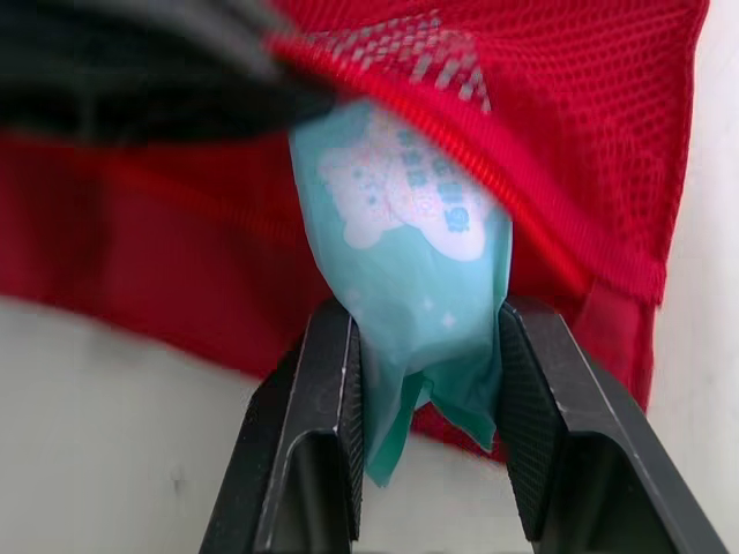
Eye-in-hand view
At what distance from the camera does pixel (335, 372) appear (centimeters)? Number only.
6.4
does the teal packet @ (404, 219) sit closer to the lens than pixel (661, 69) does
yes
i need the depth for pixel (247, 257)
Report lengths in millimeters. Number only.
99
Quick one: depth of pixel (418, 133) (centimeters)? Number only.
7.8
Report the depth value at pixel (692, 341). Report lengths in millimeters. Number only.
108
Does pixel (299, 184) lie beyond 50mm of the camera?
yes
